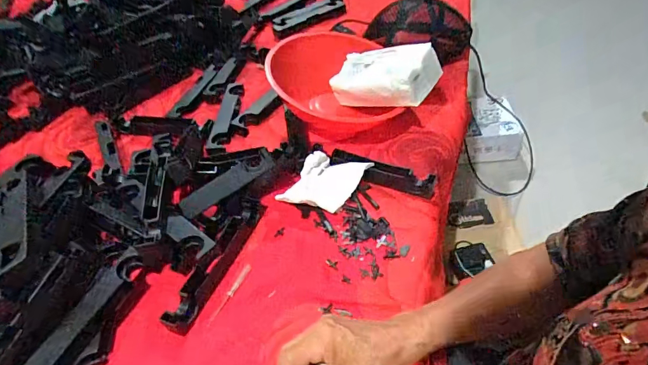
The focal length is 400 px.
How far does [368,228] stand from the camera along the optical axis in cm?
55.8

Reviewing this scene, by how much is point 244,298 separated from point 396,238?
0.213 m

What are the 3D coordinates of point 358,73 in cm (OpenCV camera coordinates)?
(5.9, -18.4, 68.4)

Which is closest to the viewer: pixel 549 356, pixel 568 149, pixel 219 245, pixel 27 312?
pixel 549 356

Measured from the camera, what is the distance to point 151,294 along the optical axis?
1.693 feet

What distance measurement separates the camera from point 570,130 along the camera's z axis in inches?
63.30

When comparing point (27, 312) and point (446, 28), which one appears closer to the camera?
point (27, 312)

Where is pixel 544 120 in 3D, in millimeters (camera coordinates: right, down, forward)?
(840, -236, 1539)

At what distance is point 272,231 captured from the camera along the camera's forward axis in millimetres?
576

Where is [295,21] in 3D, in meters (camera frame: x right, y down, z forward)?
(-0.073, -0.408, 1.027)

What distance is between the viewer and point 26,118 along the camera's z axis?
81.7 centimetres

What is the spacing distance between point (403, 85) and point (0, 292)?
555 millimetres

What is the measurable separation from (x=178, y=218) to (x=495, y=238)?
70.6 centimetres

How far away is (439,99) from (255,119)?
0.343 meters

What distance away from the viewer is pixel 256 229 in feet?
1.889

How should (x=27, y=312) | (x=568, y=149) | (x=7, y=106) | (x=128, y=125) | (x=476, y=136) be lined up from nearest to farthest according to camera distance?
(x=27, y=312), (x=128, y=125), (x=7, y=106), (x=476, y=136), (x=568, y=149)

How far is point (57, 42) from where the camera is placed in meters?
0.912

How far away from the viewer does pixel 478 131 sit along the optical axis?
1275mm

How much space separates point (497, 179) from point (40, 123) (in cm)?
129.1

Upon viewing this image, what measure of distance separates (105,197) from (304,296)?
1.044 ft

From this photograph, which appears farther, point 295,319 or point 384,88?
point 384,88

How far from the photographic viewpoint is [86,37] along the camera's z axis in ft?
3.006

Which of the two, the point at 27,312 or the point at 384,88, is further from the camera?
the point at 384,88
